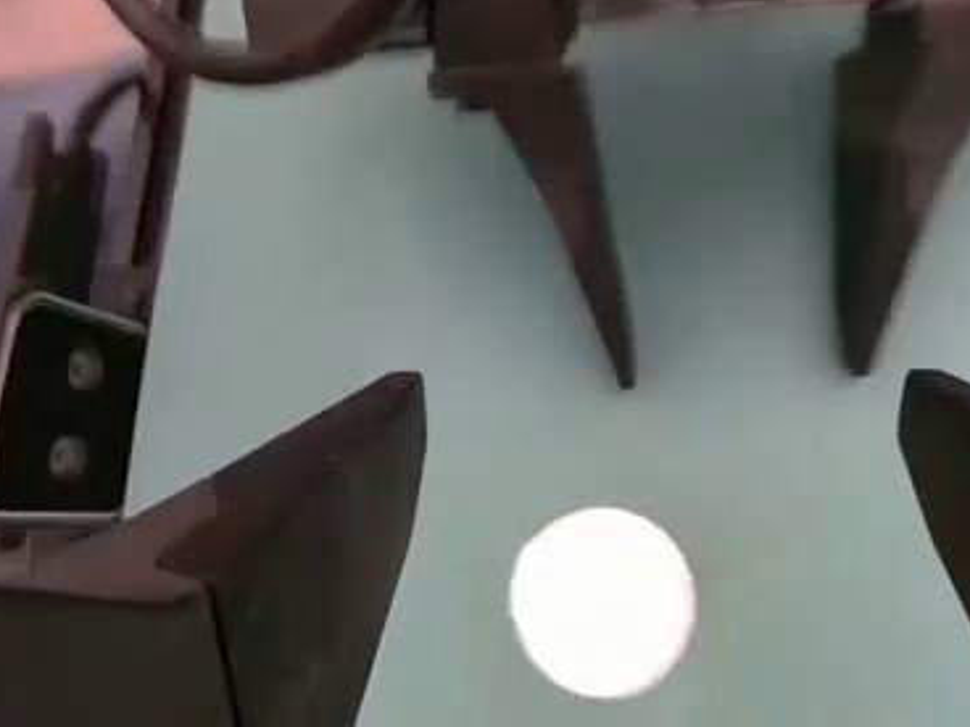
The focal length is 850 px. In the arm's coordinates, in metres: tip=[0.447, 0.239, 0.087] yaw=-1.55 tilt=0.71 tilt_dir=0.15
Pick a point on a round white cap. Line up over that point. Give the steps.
Round white cap: at (602, 596)
Spot straight below the gripper: (670, 467)
Gap right in the picture ≈ -0.011 m
Gap up in the picture ≈ -0.025 m
Picture right, in the arm's axes = (cos(yaw), sin(yaw)) = (cos(-1.55), sin(-1.55)) = (0.021, -1.000)
Picture up, in the arm's axes = (-sin(yaw), cos(yaw)) = (1.000, 0.021)
Move = gap right * picture right + gap up * picture up = -0.011 * (0.021, -1.000) + (-0.025) * (1.000, 0.021) = (-0.025, 0.010) m
Goal = tip + move = (0.447, 0.239) + (-0.025, 0.010) = (0.422, 0.249) m
Distance to move = sqrt((-0.025)^2 + 0.010^2) = 0.027 m
Already lined up (within 0.02 m)? 0.027 >= 0.02, so no
